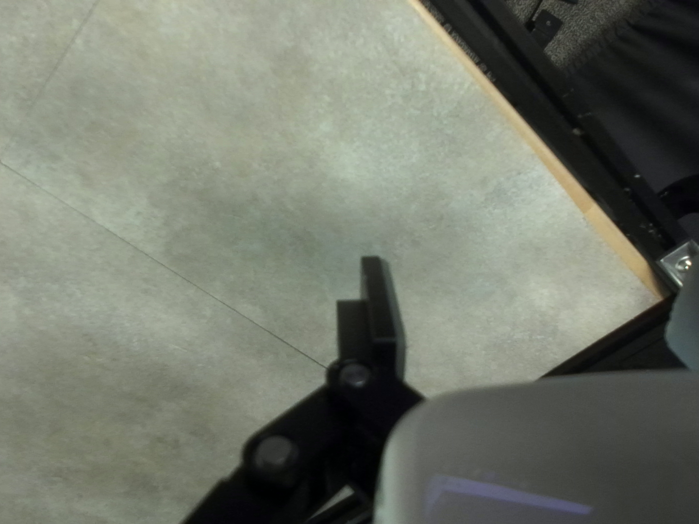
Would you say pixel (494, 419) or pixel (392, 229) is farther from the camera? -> pixel (392, 229)
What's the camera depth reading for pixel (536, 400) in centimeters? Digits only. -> 8.0
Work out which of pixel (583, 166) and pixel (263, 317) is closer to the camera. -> pixel (583, 166)
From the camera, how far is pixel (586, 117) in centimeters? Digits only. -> 23.2
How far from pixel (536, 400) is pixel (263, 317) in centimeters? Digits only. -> 21.8
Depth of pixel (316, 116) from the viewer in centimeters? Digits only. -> 22.3
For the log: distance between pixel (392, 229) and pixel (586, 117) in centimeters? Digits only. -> 9.9
